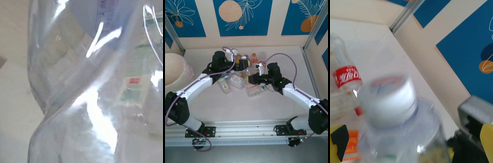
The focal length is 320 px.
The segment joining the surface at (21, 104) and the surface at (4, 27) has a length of 14.7 centimetres.
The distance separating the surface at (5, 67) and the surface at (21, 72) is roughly 6.9 centimetres.
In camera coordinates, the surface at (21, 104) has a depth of 55.9 centimetres.
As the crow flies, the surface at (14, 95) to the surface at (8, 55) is 9.1 centimetres.
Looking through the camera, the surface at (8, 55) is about 53.0 centimetres away.
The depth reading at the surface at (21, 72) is 61.9 centimetres.
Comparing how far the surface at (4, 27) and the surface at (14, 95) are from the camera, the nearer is the surface at (4, 27).
